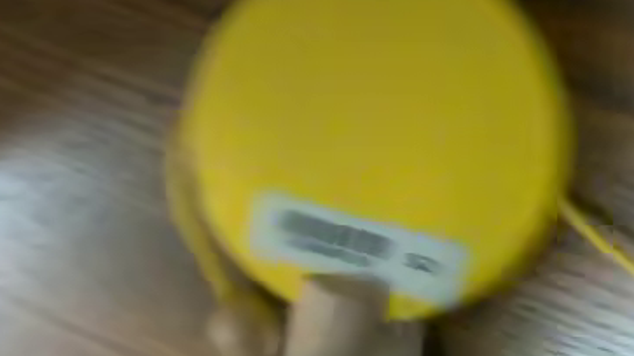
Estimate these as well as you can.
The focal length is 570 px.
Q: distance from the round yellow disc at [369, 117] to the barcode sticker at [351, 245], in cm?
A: 1.8 centimetres
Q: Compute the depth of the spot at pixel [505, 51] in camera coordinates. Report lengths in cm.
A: 6.7 centimetres
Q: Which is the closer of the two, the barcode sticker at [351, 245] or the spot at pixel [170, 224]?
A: the barcode sticker at [351, 245]
